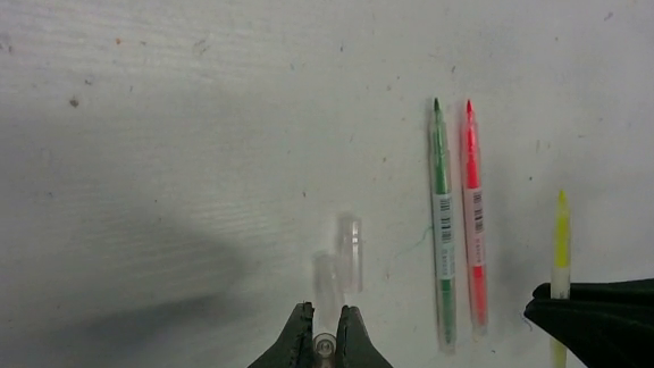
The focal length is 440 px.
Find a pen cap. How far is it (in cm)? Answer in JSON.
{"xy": [350, 224], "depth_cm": 19.3}
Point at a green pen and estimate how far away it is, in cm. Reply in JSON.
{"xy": [438, 136], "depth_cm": 21.0}
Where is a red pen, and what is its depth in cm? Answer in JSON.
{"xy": [469, 151], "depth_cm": 22.8}
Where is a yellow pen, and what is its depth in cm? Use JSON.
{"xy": [560, 273], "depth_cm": 24.3}
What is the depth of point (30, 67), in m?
0.11
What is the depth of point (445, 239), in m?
0.23
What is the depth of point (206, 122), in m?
0.14
